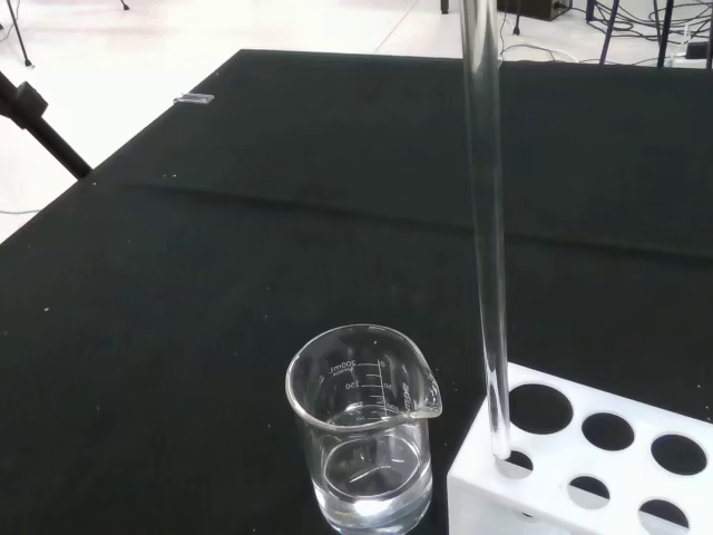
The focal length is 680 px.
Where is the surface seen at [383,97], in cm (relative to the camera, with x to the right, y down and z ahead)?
(2.7, -19.2, 76.4)

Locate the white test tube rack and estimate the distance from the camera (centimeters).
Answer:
(602, 469), 28.1 centimeters

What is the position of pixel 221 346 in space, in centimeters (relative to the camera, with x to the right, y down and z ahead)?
(-9.9, 5.5, 48.5)

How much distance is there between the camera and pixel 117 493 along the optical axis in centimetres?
40.1

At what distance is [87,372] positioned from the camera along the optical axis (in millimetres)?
479

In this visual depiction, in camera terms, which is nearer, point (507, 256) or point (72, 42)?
point (507, 256)

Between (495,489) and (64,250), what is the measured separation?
1.508 ft

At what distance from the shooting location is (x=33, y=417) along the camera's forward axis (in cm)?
45.2

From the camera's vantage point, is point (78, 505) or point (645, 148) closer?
point (78, 505)

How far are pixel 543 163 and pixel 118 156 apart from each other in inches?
17.02

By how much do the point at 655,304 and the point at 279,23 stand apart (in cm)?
286.4

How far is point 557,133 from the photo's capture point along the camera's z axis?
664mm

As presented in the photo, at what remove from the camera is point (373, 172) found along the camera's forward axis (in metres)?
0.645

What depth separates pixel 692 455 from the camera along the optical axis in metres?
0.290

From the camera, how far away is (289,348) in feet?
1.565

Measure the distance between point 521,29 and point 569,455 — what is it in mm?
2716

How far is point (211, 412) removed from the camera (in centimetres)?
43.9

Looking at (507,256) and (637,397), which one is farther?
(507,256)
